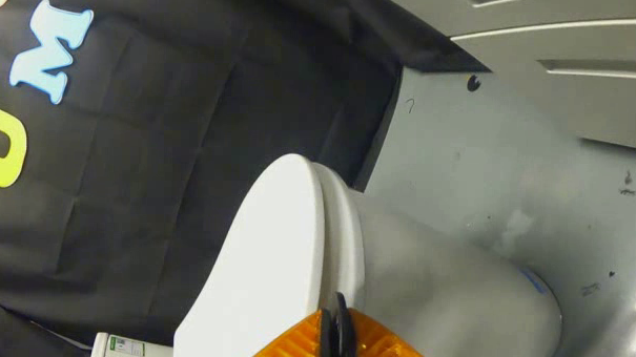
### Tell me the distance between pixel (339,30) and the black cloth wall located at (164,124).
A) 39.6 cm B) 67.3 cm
B

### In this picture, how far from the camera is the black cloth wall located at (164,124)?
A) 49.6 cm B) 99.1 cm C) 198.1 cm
B

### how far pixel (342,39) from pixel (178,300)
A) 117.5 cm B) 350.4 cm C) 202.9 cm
A

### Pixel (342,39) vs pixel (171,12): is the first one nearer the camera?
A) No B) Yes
A

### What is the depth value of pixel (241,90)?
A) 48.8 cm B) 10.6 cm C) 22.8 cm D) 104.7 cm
D

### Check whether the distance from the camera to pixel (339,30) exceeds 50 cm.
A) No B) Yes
B

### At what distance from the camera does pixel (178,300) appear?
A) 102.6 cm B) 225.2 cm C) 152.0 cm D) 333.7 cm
A

